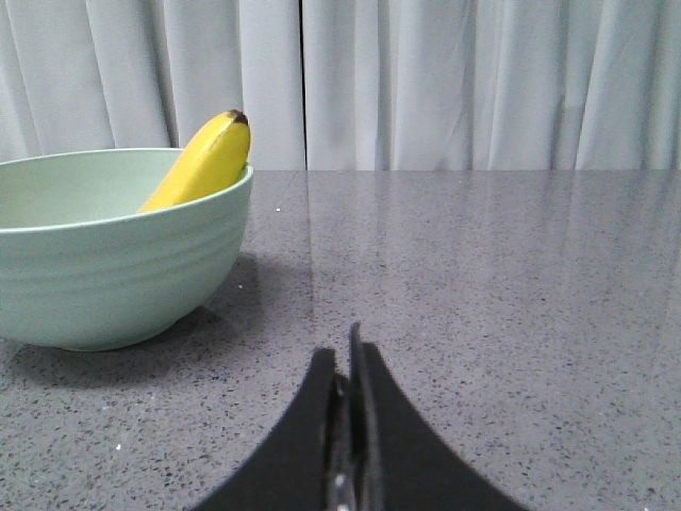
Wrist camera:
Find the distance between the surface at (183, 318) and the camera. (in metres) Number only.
0.354
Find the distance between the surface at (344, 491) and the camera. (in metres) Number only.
0.093
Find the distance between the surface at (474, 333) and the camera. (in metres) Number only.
0.330
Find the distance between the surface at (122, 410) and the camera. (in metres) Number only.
0.267
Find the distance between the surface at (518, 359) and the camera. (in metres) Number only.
0.304
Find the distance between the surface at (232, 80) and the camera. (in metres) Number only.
0.743
